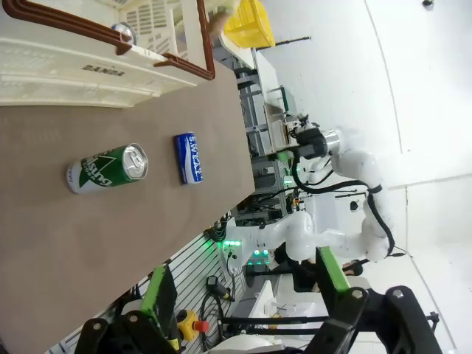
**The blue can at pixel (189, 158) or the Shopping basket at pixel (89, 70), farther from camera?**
the blue can

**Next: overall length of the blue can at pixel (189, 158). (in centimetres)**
12.9 centimetres

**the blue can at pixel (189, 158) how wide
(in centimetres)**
5.4 centimetres

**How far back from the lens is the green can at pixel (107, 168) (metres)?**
0.326 metres

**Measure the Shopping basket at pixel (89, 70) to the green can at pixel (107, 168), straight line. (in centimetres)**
13.0 centimetres

